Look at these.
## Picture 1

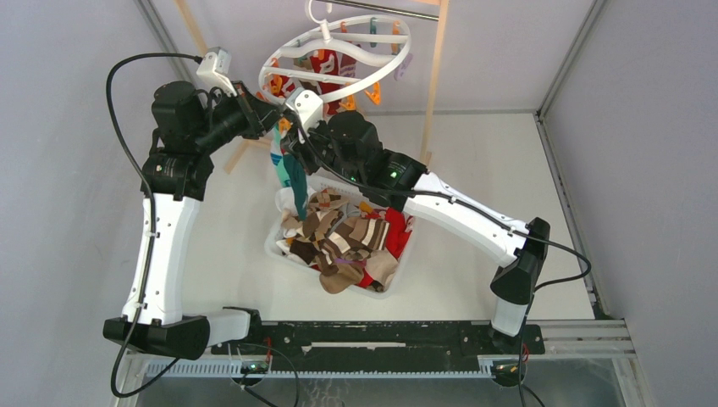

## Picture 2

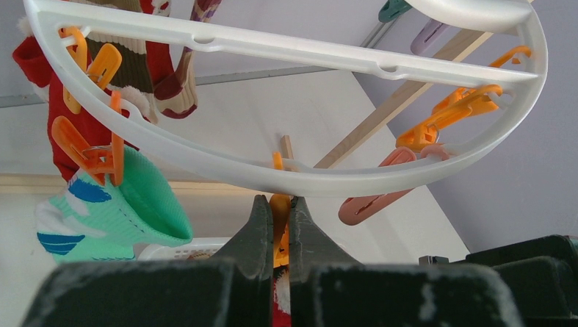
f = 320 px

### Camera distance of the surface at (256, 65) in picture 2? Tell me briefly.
81.2 centimeters, roughly.

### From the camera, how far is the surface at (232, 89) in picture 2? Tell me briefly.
75.8 centimeters, roughly.

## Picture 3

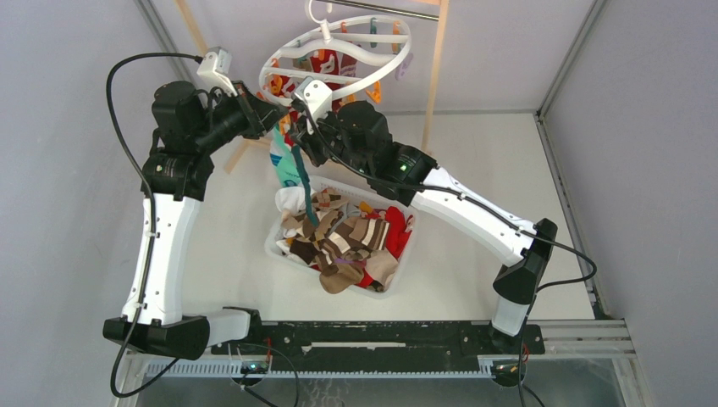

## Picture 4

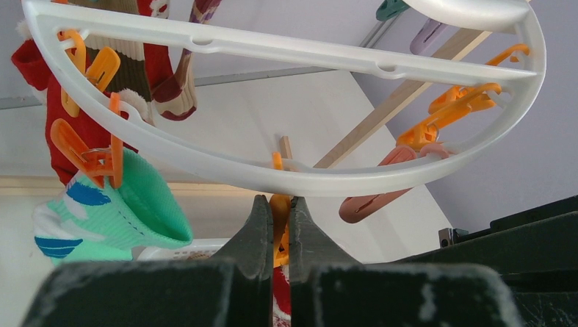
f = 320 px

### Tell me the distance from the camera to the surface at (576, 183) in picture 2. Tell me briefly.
67.5 centimeters.

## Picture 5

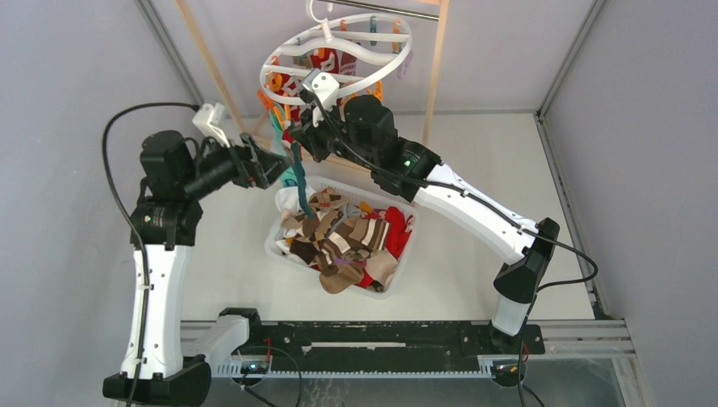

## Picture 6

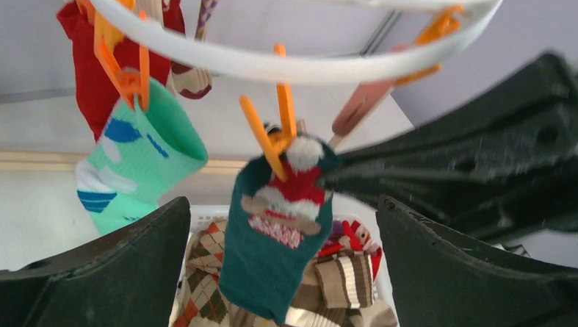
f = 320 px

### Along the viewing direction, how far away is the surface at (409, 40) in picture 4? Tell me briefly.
Estimated at 88.3 centimeters.

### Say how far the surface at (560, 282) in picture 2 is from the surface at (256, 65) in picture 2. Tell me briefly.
Looks like 77.7 centimeters.

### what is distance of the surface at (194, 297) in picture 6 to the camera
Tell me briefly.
About 41.1 centimeters from the camera.

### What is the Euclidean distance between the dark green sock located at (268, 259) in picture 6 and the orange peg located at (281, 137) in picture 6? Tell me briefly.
I'd say 10.4 centimeters.

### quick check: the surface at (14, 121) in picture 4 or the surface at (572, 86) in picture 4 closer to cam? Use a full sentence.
It looks like the surface at (14, 121) in picture 4 is nearer.

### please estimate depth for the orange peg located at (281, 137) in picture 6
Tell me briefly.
The depth is 18.6 centimeters.

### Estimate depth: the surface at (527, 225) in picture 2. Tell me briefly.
The depth is 77.2 centimeters.

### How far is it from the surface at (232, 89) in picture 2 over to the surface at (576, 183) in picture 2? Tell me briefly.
The distance is about 79.0 centimeters.

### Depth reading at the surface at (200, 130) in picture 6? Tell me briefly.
Looks like 67.0 centimeters.

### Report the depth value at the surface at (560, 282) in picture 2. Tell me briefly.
Depth: 11.7 centimeters.

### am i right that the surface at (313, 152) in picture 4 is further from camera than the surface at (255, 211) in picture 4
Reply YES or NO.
YES

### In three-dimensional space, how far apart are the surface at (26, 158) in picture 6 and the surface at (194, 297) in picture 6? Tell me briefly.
Just about 36.9 centimeters.

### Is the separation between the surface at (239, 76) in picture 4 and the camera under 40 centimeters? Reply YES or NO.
NO

